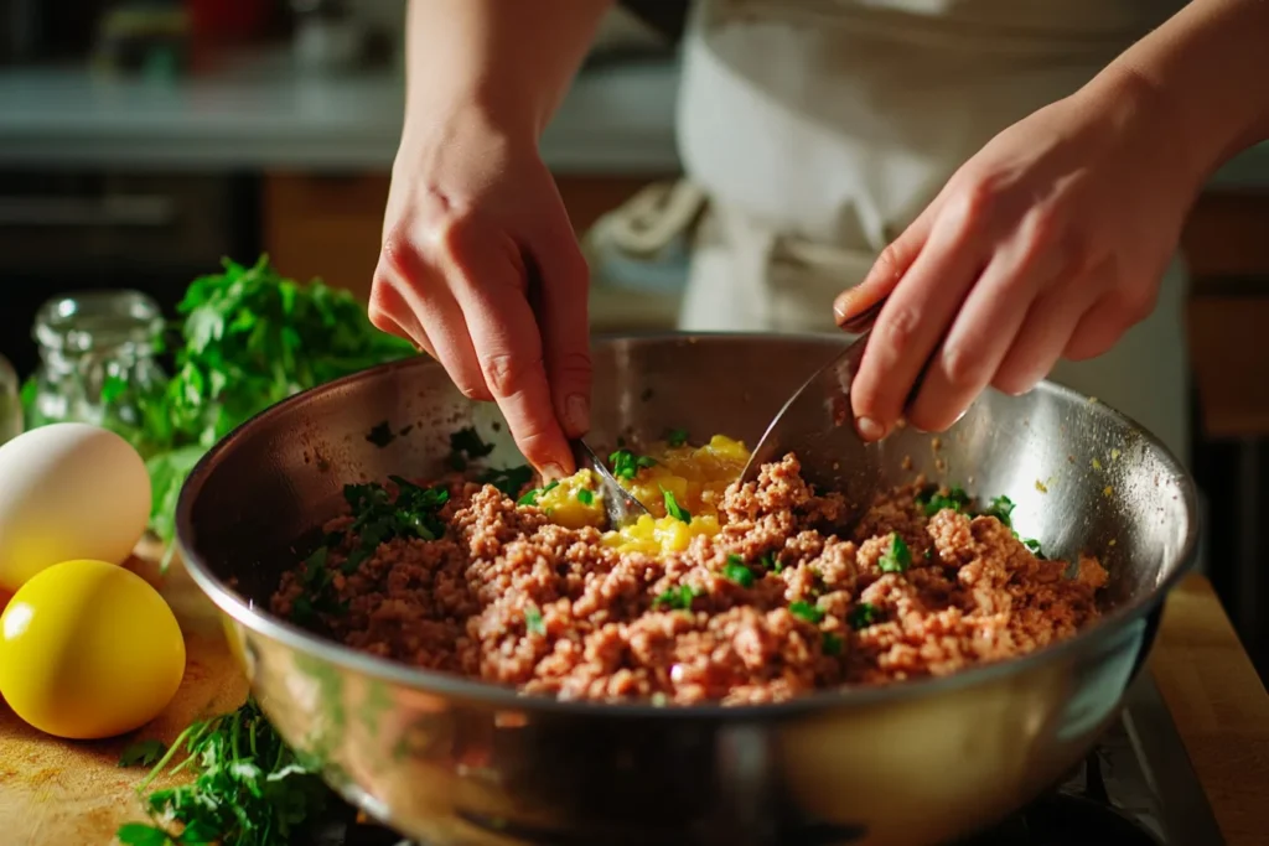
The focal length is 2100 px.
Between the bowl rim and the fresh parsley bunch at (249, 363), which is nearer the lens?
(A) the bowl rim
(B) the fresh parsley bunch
(A)
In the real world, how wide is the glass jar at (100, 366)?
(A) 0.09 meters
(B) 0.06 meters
(B)
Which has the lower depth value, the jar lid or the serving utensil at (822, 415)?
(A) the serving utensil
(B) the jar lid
(A)
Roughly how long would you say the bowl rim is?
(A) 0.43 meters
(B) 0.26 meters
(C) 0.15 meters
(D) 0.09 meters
(B)
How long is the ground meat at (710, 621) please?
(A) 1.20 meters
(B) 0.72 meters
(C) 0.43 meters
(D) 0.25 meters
(D)
